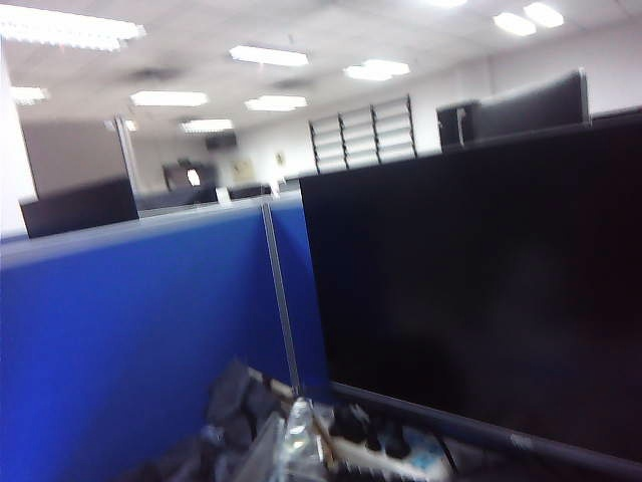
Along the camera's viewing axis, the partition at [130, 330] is 0.68 m out.
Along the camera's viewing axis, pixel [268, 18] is 3.64 m out.
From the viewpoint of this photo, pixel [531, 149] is 0.46 m away.
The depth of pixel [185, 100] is 5.29 m.
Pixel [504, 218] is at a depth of 0.49 m.
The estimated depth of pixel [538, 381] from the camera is 0.52 m.
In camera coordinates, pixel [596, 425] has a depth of 0.49 m.
